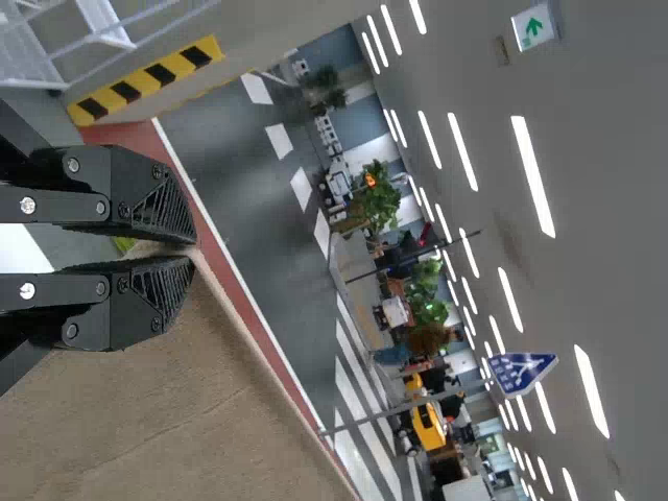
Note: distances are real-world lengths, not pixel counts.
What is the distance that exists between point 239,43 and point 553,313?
4.747 meters

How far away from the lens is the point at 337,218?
937.3 centimetres

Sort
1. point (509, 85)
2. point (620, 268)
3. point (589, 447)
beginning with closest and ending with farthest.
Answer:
point (620, 268)
point (509, 85)
point (589, 447)

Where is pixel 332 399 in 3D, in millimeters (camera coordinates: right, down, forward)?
(-9, 1574, 4212)

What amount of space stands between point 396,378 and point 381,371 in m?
0.991

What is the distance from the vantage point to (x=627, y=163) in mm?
2524

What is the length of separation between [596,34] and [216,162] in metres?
2.948

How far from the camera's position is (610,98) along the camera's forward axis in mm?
2444

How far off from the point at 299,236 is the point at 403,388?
4607mm

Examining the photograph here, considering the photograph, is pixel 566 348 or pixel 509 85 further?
pixel 566 348

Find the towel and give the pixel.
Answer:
(189, 419)

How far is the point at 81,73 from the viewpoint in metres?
1.870

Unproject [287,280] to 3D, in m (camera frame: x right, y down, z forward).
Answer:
(-0.486, 0.360, 4.379)

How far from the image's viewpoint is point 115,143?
2243 mm

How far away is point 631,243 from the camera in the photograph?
2.813m

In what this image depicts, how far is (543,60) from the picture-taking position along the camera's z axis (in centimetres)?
300.5

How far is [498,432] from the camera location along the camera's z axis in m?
8.985

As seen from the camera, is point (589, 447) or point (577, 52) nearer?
point (577, 52)
